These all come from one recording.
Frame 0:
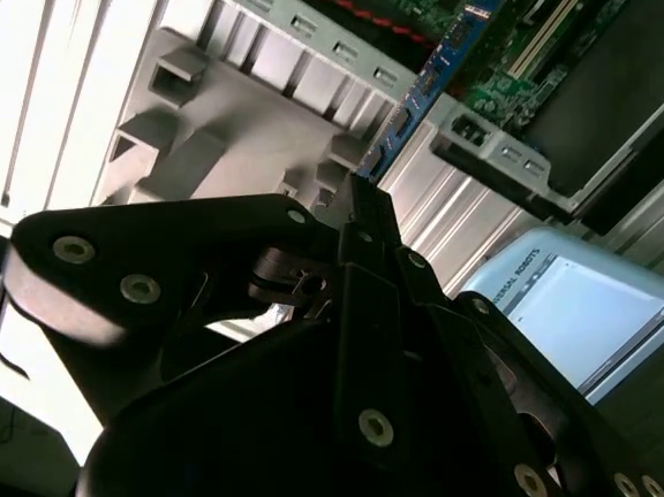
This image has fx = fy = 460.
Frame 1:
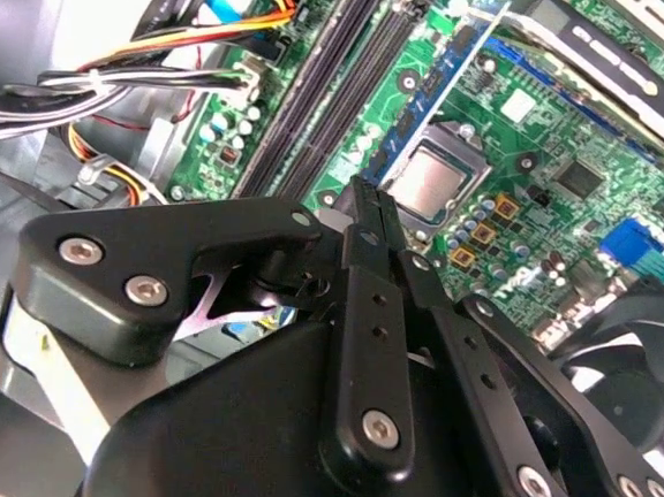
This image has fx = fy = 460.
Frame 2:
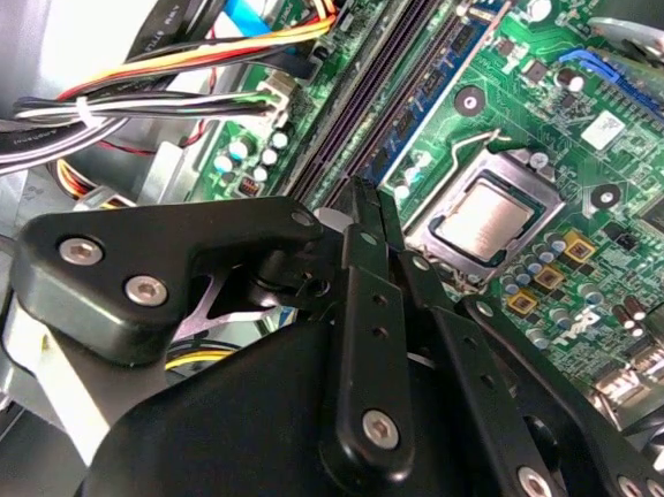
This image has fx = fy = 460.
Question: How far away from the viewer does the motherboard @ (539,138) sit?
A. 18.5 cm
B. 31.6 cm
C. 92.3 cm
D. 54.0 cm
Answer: A

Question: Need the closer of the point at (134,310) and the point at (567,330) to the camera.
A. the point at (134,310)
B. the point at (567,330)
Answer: A

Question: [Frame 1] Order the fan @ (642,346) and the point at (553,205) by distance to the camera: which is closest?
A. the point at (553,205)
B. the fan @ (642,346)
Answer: B

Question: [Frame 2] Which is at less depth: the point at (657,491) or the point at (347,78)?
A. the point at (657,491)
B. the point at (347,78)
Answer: A

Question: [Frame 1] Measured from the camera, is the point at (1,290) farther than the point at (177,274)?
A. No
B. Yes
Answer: B

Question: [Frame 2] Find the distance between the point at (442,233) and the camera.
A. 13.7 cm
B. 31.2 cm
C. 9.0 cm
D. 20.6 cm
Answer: D

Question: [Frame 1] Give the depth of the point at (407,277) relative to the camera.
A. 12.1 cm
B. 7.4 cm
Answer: A

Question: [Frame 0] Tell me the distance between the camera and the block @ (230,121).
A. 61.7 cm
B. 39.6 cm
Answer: B

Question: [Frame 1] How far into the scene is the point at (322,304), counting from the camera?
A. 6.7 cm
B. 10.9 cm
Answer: B

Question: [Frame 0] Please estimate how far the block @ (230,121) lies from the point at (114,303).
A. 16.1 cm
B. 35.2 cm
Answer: B

